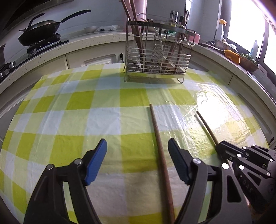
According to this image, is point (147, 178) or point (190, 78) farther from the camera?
point (190, 78)

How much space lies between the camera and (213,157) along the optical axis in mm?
132

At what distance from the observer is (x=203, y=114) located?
19.8 centimetres

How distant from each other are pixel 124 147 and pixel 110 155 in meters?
0.022

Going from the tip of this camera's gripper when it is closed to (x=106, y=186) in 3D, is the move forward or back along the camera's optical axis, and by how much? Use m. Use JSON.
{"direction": "back", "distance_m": 0.027}

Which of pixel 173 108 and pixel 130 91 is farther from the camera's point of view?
pixel 130 91

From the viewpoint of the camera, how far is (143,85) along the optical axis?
0.248 metres

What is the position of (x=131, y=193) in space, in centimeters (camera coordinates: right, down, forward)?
(-0.7, 9.4, 10.0)

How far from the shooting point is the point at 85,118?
0.559 ft

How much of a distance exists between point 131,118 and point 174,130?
75 millimetres

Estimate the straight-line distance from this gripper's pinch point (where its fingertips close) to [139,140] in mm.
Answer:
21

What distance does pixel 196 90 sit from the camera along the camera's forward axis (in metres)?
0.260

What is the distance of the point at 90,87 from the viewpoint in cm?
23.2

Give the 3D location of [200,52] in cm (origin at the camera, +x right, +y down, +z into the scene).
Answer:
(33.0, -31.6, 41.4)

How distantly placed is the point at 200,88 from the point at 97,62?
44.7 cm

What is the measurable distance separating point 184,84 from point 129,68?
160 millimetres

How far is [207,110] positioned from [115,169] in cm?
22.2

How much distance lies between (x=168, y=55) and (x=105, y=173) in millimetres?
263

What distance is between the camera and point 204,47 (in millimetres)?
420

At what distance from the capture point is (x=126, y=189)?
4.03 inches

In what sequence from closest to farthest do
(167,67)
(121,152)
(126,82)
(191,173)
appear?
(191,173) → (121,152) → (167,67) → (126,82)

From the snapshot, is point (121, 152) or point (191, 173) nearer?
point (191, 173)

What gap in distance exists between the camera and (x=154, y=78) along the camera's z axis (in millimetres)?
277

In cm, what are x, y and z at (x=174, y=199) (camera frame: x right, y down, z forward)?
(4.6, 10.6, 9.4)

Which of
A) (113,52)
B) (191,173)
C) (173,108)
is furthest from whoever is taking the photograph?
(113,52)

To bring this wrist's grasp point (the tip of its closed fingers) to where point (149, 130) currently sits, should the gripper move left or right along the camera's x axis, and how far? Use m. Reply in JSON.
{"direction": "right", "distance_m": 0.020}

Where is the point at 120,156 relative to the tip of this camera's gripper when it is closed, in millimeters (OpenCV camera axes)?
(-23, 22, 2)
